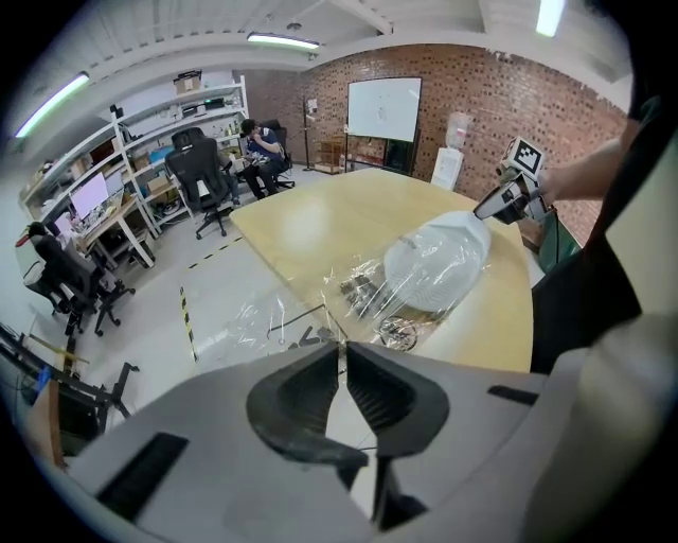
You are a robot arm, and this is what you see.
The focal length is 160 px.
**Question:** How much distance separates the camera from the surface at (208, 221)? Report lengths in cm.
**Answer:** Approximately 156.7 centimeters.

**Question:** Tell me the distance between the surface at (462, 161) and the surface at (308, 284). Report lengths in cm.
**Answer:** They're about 281.5 centimeters apart.

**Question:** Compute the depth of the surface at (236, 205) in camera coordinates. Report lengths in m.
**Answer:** Around 1.887 meters.

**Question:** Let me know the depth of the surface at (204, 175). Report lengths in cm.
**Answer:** About 117.5 centimeters from the camera.

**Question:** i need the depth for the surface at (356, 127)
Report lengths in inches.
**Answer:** Roughly 82.5 inches.

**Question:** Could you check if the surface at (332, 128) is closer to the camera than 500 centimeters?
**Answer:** Yes

